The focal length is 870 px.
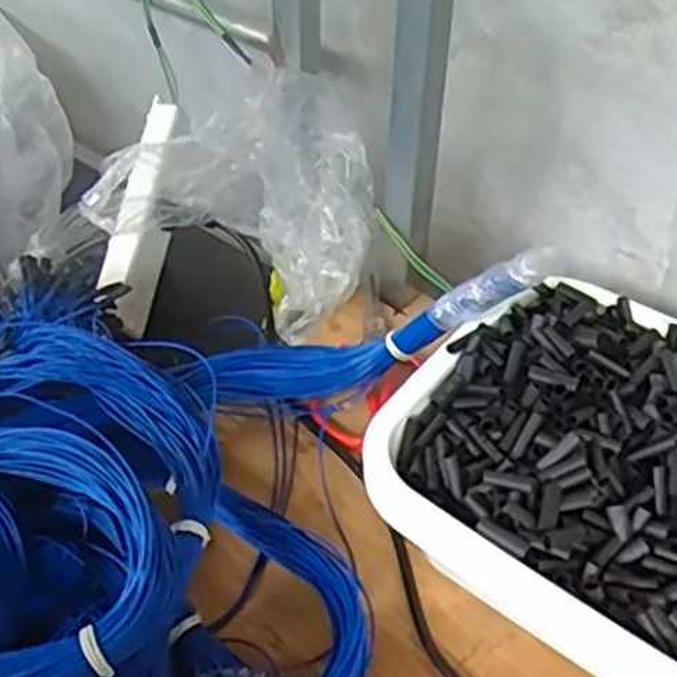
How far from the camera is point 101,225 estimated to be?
659 millimetres

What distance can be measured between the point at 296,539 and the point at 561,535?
0.474 ft

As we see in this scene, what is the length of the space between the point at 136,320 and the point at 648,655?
42.7 centimetres

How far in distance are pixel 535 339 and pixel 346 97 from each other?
0.991 feet

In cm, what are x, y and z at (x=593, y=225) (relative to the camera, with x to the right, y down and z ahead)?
(17.9, -8.0, 61.5)

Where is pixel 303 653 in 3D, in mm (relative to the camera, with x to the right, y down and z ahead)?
(-19, 168, 472)

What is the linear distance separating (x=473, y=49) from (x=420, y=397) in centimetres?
27.0

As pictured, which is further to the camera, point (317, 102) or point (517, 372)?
point (317, 102)

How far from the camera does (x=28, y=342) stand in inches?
21.23

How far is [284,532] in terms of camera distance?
0.488 metres

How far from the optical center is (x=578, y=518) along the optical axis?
436 mm

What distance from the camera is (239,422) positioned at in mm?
577

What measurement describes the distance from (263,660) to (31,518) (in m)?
0.147

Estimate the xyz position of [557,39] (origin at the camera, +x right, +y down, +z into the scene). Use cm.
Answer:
(14.2, -19.3, 55.9)

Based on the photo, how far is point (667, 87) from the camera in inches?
20.80

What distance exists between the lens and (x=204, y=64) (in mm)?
820

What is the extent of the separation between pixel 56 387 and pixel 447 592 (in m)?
0.258

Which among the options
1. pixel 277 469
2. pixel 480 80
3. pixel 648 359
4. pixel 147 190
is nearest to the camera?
pixel 648 359

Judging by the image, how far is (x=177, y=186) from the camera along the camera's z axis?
677 mm

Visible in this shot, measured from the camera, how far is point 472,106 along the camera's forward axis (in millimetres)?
632

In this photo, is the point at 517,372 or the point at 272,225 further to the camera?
the point at 272,225

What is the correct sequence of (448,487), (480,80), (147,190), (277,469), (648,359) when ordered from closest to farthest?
(448,487) < (648,359) < (277,469) < (480,80) < (147,190)

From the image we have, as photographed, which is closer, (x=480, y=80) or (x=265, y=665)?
(x=265, y=665)
